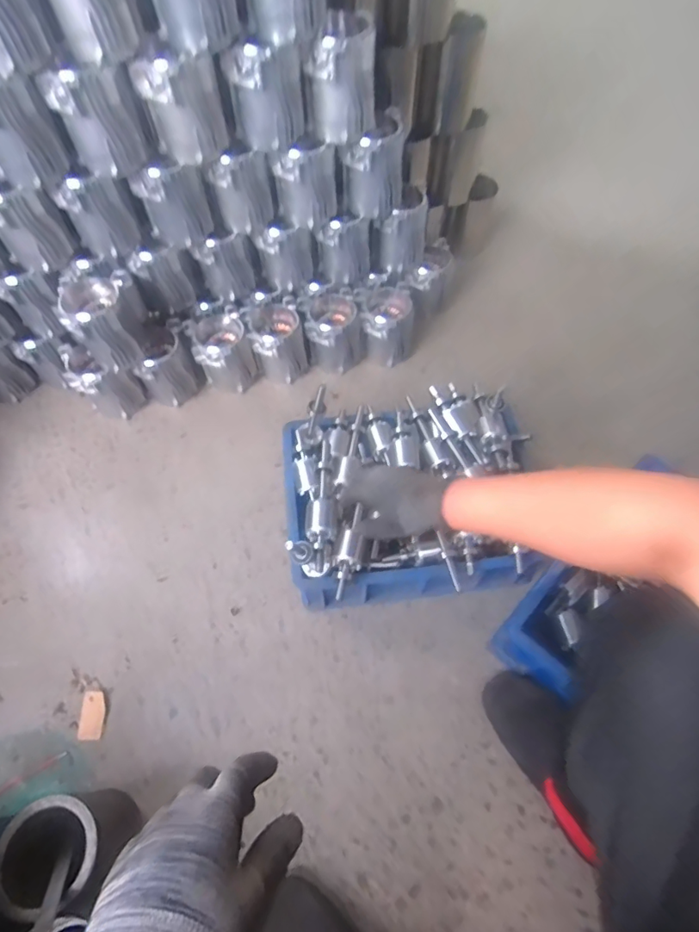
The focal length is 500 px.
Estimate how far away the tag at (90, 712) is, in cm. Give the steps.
Opposite edges: (98, 689), (87, 741)
Real span ~ 8.1 cm
Span in pixels = sqrt((98 - 87)**2 + (741 - 689)**2) = 53 px
Depth = focal length * real span / span in pixels = 500 * 8.1 / 53 = 76.4 cm
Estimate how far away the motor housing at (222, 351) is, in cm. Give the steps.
Opposite edges: (210, 313), (238, 392)
Real span ~ 17.5 cm
Span in pixels = sqrt((238 - 210)**2 + (392 - 313)**2) = 84 px
Depth = focal length * real span / span in pixels = 500 * 17.5 / 84 = 104.2 cm
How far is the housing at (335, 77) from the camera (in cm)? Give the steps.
Opposite edges: (340, 10), (338, 146)
Real span ~ 20.9 cm
Span in pixels = sqrt((340 - 338)**2 + (146 - 10)**2) = 136 px
Depth = focal length * real span / span in pixels = 500 * 20.9 / 136 = 76.8 cm
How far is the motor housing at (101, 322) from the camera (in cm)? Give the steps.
Opposite edges: (71, 277), (134, 366)
Real span ~ 19.4 cm
Span in pixels = sqrt((134 - 71)**2 + (366 - 277)**2) = 109 px
Depth = focal length * real span / span in pixels = 500 * 19.4 / 109 = 89.0 cm
